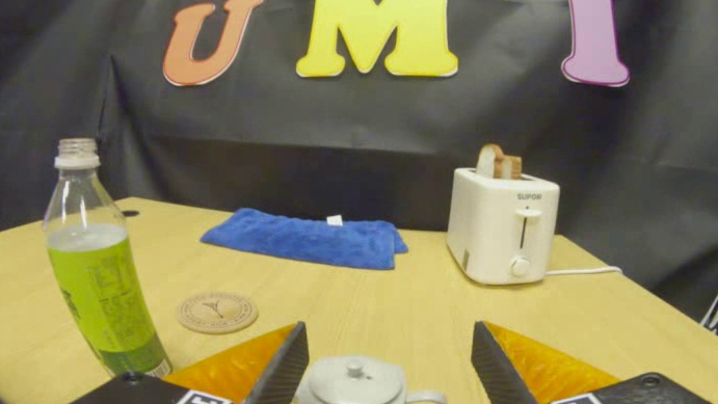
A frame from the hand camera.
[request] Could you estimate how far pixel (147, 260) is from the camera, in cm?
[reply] roughly 45.9 centimetres
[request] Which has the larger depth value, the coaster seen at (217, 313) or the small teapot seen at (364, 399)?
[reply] the coaster
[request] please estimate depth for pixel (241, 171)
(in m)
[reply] roughly 0.855 metres
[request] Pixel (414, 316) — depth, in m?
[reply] roughly 0.360 metres
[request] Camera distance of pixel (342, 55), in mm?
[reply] roughly 731 millimetres
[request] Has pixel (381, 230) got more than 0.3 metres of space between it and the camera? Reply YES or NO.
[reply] YES
